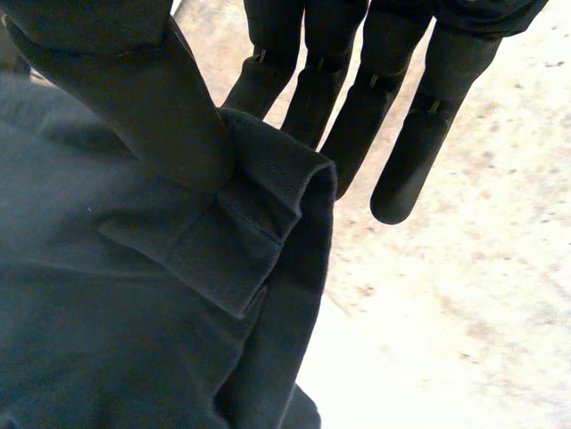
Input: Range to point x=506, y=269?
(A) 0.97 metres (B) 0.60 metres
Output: (B)
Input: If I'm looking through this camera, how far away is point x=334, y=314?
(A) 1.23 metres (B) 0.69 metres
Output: (B)
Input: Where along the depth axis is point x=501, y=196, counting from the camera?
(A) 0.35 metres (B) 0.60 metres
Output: (B)
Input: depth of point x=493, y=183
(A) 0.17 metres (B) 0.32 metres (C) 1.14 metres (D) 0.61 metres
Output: (D)
